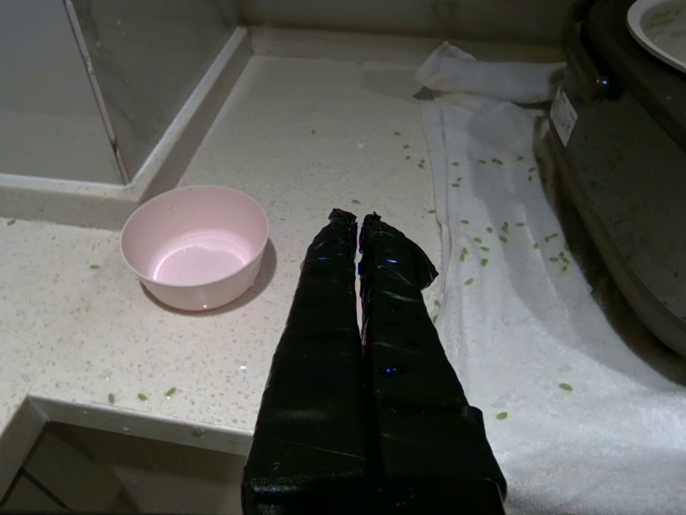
Operator: Quick one: is the pink bowl at pixel [196, 233] under 21 centimetres wide?
(a) Yes (b) No
Robot: (a) Yes
Operator: Estimate, in the real 3D scene, the distance from the white towel at pixel [635, 437] to the pink bowl at pixel [196, 233].
(a) 37 centimetres (b) 19 centimetres (c) 72 centimetres
Robot: (a) 37 centimetres
Operator: distance camera the white towel at pixel [635, 437]
(a) 20 centimetres (b) 32 centimetres
Robot: (b) 32 centimetres
